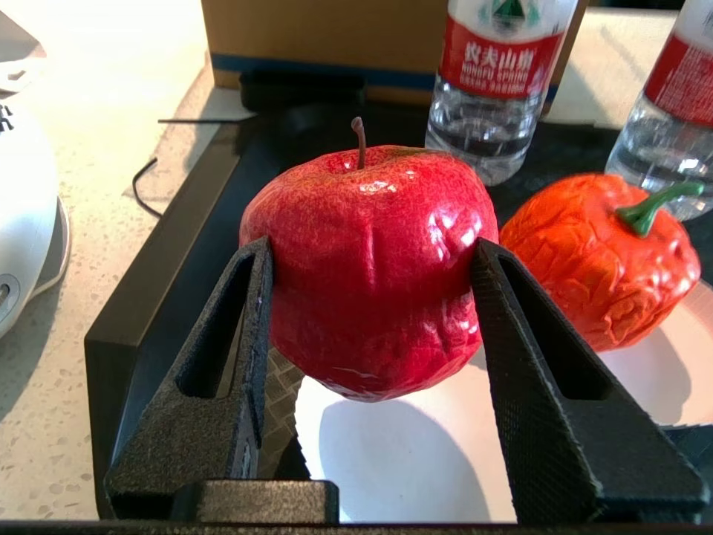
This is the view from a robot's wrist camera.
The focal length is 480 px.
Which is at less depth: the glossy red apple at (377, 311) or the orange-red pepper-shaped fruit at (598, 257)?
The closer one is the glossy red apple.

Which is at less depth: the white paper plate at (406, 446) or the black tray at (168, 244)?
The closer one is the white paper plate.

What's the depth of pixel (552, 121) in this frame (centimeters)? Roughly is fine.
Around 38 cm.

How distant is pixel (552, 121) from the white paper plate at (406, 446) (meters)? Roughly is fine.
My estimate is 0.30 m.

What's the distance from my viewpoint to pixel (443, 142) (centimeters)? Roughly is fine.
Depth: 30 cm.

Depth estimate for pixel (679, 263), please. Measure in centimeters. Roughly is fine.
Roughly 20 cm.

